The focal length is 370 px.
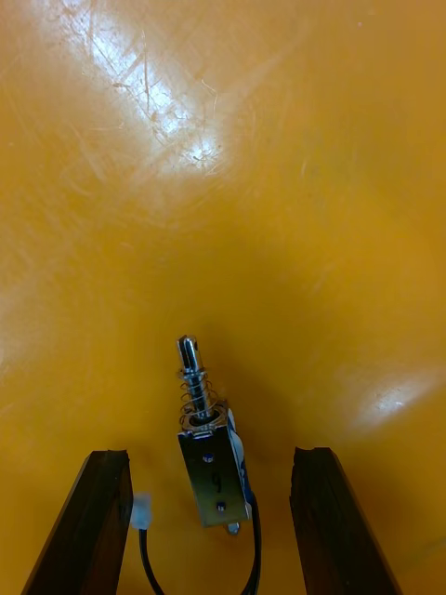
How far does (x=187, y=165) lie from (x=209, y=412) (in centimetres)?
6.7

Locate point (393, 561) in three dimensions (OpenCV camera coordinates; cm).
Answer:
(6.1, 9.4, 12.4)

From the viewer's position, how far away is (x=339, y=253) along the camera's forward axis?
0.340 feet

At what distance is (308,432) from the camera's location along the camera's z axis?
11.4 centimetres

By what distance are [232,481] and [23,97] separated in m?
0.11

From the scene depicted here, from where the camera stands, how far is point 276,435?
11.4cm

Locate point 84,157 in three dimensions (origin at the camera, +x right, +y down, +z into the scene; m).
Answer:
(-0.035, -0.035, 0.097)

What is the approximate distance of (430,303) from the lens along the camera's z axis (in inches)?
4.21

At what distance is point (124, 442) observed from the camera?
0.11 metres

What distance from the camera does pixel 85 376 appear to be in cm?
10.9

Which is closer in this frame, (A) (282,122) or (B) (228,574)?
(A) (282,122)

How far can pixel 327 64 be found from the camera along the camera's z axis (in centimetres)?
9.4

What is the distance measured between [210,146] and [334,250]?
0.147 ft

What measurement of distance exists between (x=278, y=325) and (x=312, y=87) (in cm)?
6.5

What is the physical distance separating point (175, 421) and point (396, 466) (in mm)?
73

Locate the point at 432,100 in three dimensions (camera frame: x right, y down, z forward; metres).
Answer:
(0.058, -0.050, 0.096)

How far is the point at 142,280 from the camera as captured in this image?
0.10 metres

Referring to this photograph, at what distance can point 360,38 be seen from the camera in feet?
0.30

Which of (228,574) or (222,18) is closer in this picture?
(222,18)

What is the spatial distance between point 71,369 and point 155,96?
0.08 m

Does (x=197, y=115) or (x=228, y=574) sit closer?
(x=197, y=115)
